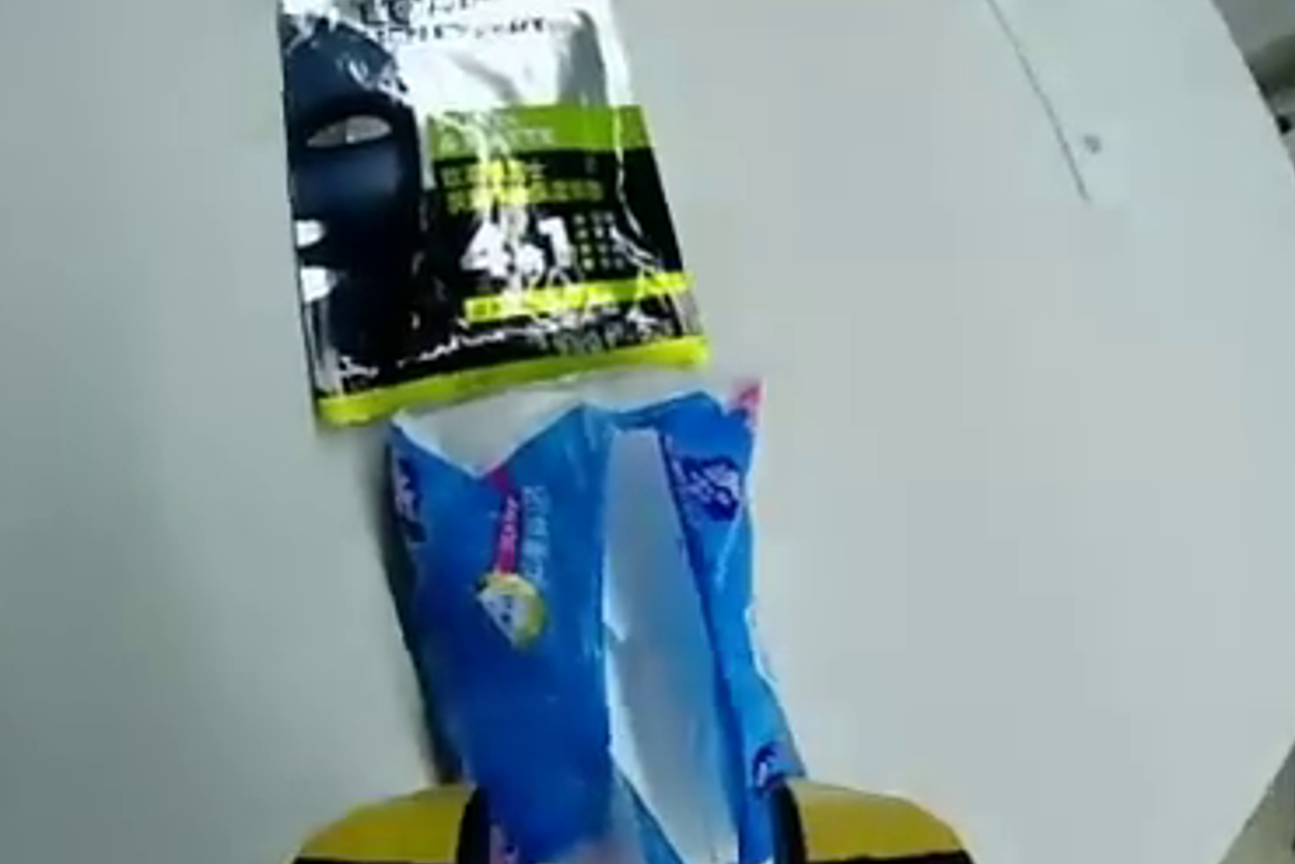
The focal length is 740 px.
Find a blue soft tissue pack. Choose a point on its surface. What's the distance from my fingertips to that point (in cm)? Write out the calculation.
Where the fingertips would meet: at (690, 770), depth ≈ 12.8 cm
Blue soft tissue pack: at (575, 543), depth ≈ 16.1 cm
Ahead = object depth - fingertip depth = 16.1 - 12.8 = 3.3 cm
Right of the fingertips ≈ -2.3 cm
Down from the fingertips ≈ -3.9 cm
Distance = sqrt(ahead^2 + right^2 + down^2) = sqrt(3.3^2 + (-2.3)^2 + (-3.9)^2) = 5.6 cm
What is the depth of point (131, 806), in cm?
16.4
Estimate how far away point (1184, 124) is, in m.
0.42
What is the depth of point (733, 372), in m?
0.24
